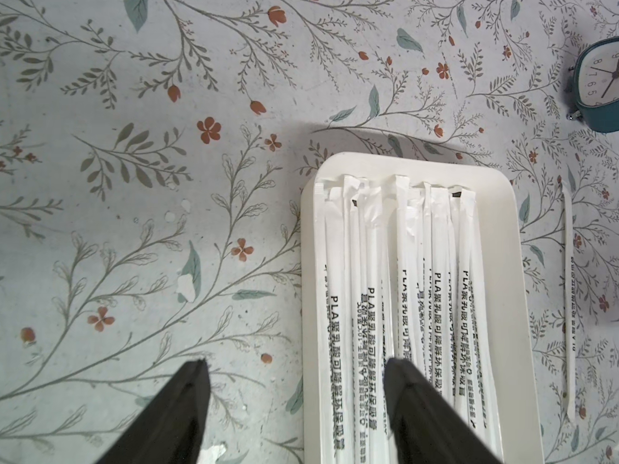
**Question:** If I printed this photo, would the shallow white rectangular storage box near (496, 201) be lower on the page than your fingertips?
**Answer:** no

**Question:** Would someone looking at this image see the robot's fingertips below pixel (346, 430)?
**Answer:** no

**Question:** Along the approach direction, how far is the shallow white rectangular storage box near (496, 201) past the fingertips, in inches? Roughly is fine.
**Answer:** approx. 7 inches

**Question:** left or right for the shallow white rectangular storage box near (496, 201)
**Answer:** right

